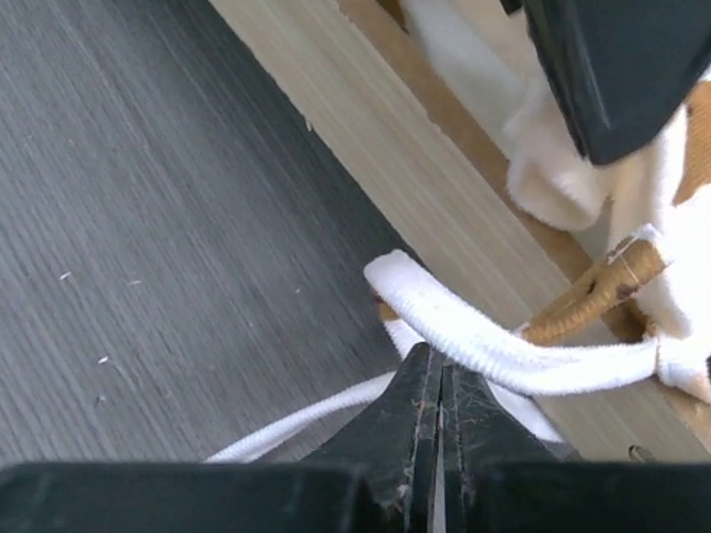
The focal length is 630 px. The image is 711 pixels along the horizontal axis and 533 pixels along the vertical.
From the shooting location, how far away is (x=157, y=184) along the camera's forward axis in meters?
0.274

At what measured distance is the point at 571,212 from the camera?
0.480ft

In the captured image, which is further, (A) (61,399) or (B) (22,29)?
(B) (22,29)

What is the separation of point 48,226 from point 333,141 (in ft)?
0.374

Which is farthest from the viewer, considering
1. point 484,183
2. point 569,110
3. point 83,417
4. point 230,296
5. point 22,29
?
point 22,29

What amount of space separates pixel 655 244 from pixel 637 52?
4.7 cm

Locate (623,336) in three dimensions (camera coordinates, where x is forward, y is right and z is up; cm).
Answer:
(14.5, 6.6, -1.7)

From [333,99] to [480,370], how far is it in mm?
113

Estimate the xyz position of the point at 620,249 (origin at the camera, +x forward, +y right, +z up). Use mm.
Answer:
(130, 58, 4)

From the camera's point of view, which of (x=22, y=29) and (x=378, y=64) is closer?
(x=378, y=64)

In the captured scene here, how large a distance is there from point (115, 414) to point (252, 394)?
0.047 meters

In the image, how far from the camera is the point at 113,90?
0.289m

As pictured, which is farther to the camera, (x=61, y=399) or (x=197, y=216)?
(x=197, y=216)

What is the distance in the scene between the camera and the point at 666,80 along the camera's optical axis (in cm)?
9.8

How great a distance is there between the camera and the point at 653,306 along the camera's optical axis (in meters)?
0.143

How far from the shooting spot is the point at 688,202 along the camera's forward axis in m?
0.151

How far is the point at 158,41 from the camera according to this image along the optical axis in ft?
1.018

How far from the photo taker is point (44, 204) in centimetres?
25.3

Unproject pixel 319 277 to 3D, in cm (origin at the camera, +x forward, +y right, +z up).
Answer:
(28.1, -1.5, -0.5)

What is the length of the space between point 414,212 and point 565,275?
0.055m

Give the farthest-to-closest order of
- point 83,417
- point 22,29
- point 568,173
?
point 22,29 > point 83,417 > point 568,173

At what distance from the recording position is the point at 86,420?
0.726 feet

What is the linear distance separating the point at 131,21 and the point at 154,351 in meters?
0.162
